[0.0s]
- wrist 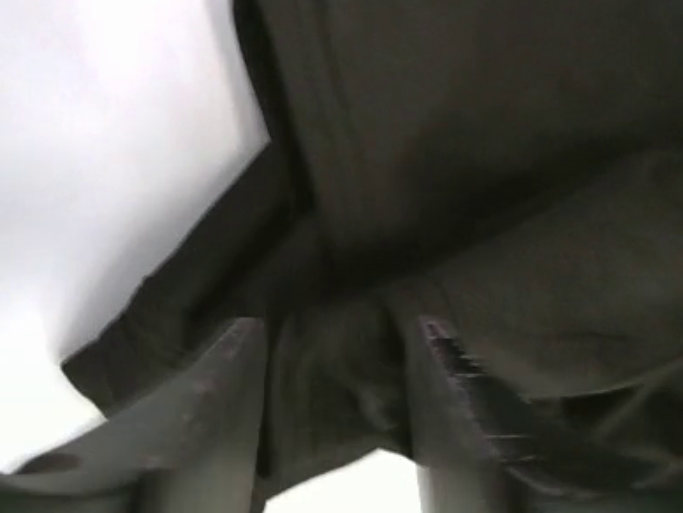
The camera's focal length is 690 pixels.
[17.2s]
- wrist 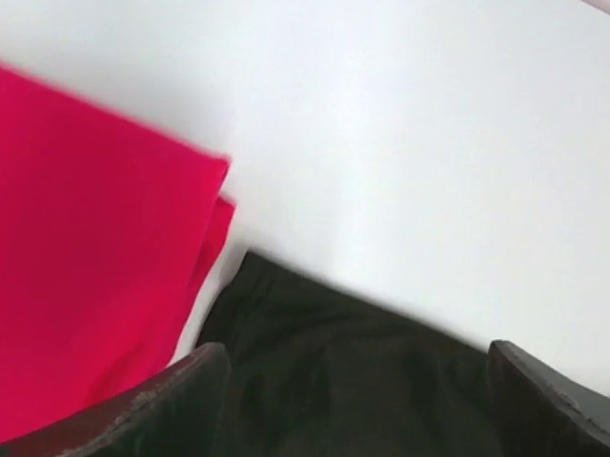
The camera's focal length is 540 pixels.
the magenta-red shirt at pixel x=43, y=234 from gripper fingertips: 16.3 cm
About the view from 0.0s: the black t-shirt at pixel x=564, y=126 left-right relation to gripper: right
